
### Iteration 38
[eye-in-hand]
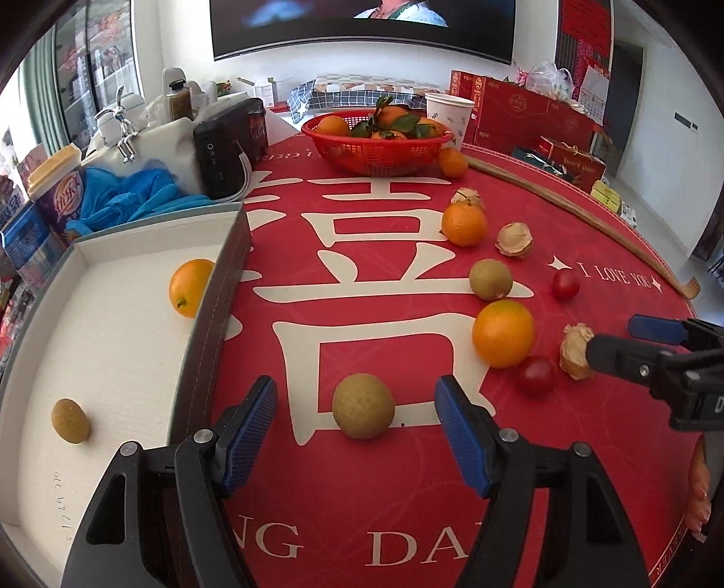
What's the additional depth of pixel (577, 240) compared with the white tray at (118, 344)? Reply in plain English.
Pixel (577, 240) is more remote from the camera than the white tray at (118, 344) by 8 cm.


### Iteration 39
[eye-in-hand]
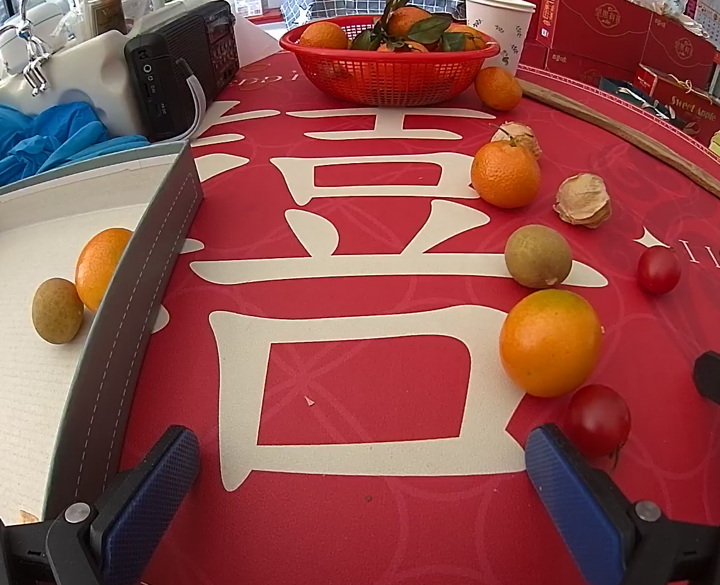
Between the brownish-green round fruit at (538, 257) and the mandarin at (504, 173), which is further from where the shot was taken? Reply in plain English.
Of the mandarin at (504, 173) and the brownish-green round fruit at (538, 257), the one farther from the camera is the mandarin.

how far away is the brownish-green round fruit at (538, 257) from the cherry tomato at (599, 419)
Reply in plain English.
The vector from the cherry tomato at (599, 419) to the brownish-green round fruit at (538, 257) has a length of 6 cm.

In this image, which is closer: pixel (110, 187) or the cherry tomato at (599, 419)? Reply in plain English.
Looking at pixel (110, 187) and the cherry tomato at (599, 419), what sits nearer the lens is the cherry tomato at (599, 419).


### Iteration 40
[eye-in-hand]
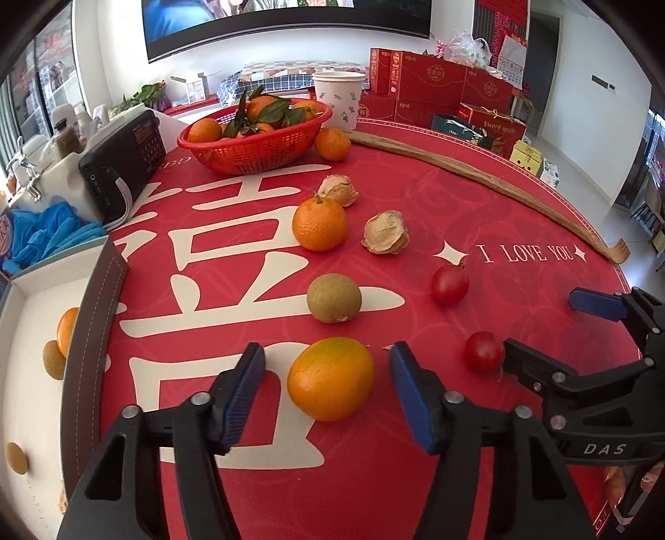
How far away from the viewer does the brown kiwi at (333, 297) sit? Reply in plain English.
Looking through the camera, the brown kiwi at (333, 297) is about 12 cm away.

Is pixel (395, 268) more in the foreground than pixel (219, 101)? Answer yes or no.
yes

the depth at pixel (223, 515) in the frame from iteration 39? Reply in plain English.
The z-distance from the camera to pixel (223, 515) in the frame from iteration 39 is 10 cm.

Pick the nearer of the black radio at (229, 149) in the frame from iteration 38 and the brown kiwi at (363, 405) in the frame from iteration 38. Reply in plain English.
Between the black radio at (229, 149) in the frame from iteration 38 and the brown kiwi at (363, 405) in the frame from iteration 38, the lens is nearest to the brown kiwi.


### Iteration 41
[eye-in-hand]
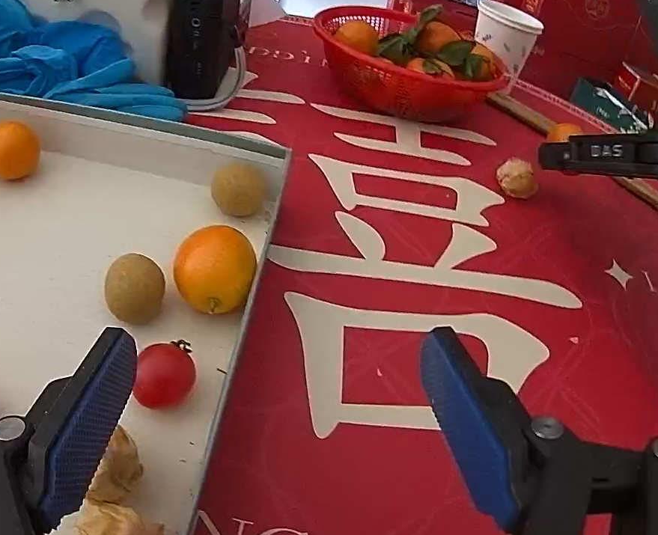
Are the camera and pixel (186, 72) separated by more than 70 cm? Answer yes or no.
no

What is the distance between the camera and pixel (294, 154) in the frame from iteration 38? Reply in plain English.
Seen from the camera, pixel (294, 154) in the frame from iteration 38 lies at a depth of 33 cm.

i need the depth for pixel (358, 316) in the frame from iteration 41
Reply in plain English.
The range from the camera to pixel (358, 316) in the frame from iteration 41 is 21 cm.

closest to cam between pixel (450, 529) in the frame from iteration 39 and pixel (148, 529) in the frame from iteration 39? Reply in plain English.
Of pixel (450, 529) in the frame from iteration 39 and pixel (148, 529) in the frame from iteration 39, the lower depth value goes to pixel (148, 529) in the frame from iteration 39.

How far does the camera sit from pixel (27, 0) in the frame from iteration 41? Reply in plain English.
Pixel (27, 0) in the frame from iteration 41 is at a depth of 23 cm.

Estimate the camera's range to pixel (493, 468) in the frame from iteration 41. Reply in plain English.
The camera depth at pixel (493, 468) in the frame from iteration 41 is 7 cm.

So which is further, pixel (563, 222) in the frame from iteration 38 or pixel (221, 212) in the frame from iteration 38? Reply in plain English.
Of the pair pixel (563, 222) in the frame from iteration 38 and pixel (221, 212) in the frame from iteration 38, the one farther out is pixel (563, 222) in the frame from iteration 38.

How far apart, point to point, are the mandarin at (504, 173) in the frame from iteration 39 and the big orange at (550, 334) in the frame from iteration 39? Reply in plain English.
The actual distance between the mandarin at (504, 173) in the frame from iteration 39 and the big orange at (550, 334) in the frame from iteration 39 is close to 9 cm.

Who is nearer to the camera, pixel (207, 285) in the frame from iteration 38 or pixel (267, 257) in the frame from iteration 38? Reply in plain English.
When pixel (207, 285) in the frame from iteration 38 and pixel (267, 257) in the frame from iteration 38 are compared by distance to the camera, the closer is pixel (207, 285) in the frame from iteration 38.

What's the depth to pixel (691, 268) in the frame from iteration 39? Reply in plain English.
The z-distance from the camera to pixel (691, 268) in the frame from iteration 39 is 16 cm.

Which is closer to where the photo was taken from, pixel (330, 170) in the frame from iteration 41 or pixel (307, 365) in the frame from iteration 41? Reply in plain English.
Pixel (330, 170) in the frame from iteration 41 and pixel (307, 365) in the frame from iteration 41 differ in depth, and the closer of them is pixel (307, 365) in the frame from iteration 41.

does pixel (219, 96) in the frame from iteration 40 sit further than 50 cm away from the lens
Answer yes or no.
yes

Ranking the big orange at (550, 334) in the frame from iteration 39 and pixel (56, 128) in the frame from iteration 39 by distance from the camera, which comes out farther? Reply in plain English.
Of the big orange at (550, 334) in the frame from iteration 39 and pixel (56, 128) in the frame from iteration 39, the one with the larger depth is pixel (56, 128) in the frame from iteration 39.

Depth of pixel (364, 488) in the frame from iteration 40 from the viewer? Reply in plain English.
Pixel (364, 488) in the frame from iteration 40 appears at a camera distance of 9 cm.

